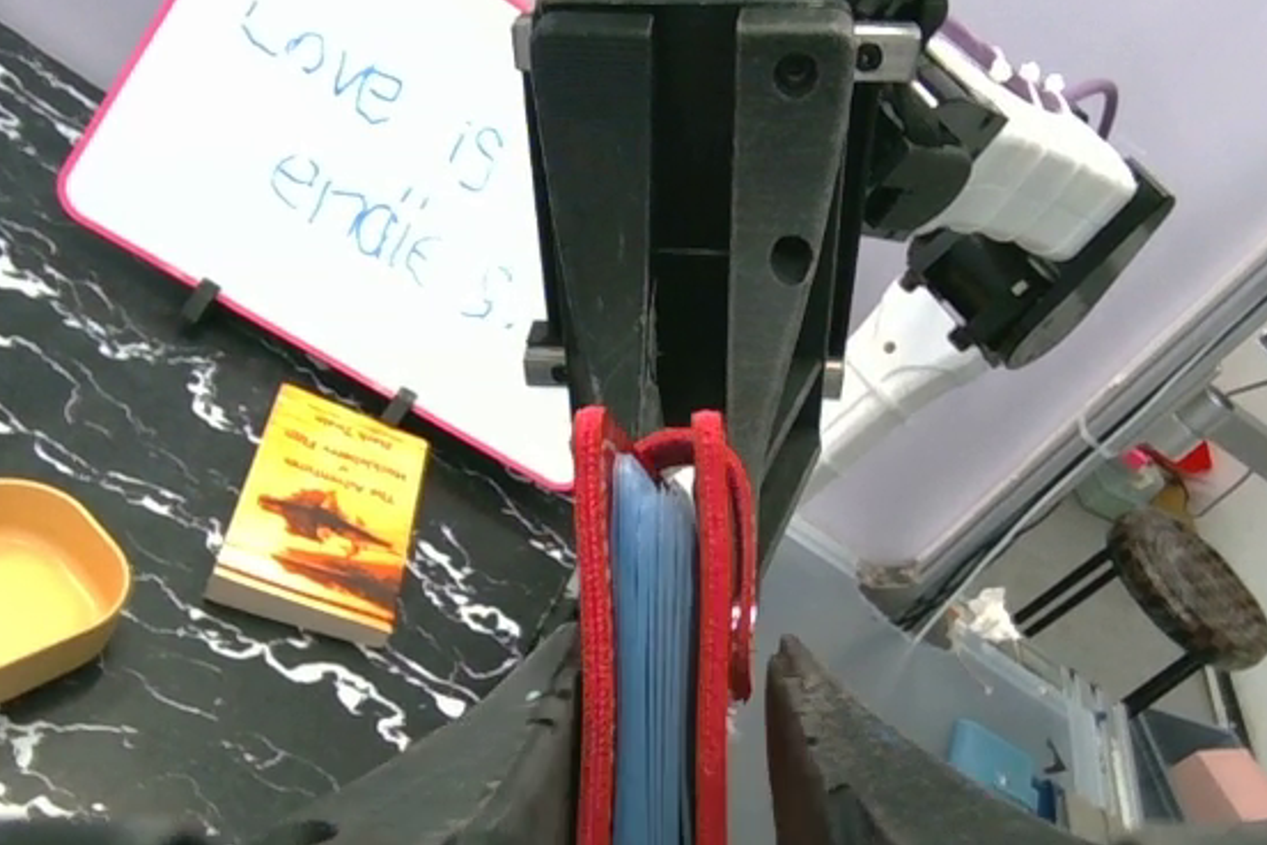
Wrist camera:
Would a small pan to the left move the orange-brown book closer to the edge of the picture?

no

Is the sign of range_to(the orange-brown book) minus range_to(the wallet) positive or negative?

positive

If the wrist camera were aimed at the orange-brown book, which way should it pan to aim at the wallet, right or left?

right

